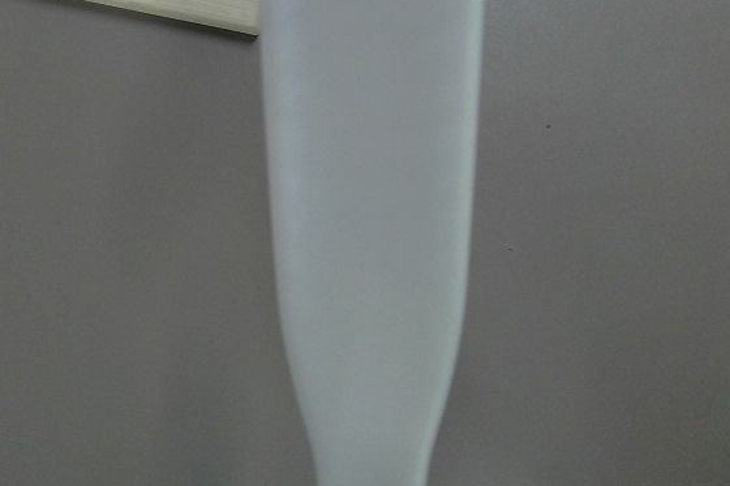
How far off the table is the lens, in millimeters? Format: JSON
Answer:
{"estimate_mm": 460}
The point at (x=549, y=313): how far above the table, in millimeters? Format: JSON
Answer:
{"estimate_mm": 0}
